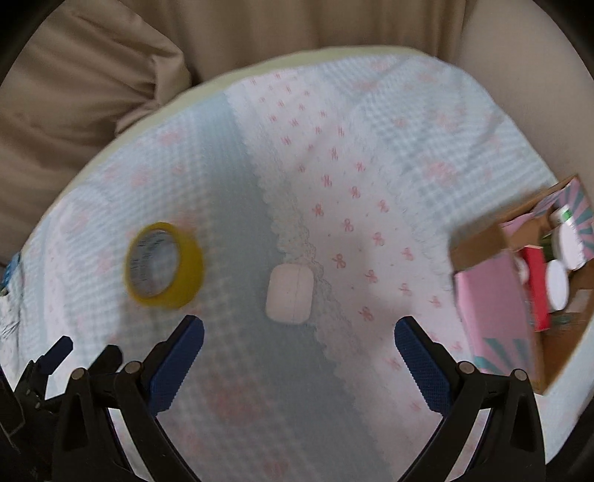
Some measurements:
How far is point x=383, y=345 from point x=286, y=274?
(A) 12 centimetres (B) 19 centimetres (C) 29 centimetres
(A)
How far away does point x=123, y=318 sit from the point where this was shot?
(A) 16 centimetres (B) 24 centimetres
(B)
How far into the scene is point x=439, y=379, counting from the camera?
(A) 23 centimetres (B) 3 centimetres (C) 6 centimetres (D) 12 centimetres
(C)
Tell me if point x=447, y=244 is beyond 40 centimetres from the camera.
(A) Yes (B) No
(B)
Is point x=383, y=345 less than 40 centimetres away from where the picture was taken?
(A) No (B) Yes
(B)
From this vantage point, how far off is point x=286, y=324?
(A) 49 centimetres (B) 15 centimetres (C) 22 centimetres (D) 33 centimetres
(C)
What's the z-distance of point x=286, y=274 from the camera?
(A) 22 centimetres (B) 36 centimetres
(A)
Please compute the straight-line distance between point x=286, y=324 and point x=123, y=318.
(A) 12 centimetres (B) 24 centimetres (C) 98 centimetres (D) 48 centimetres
(B)
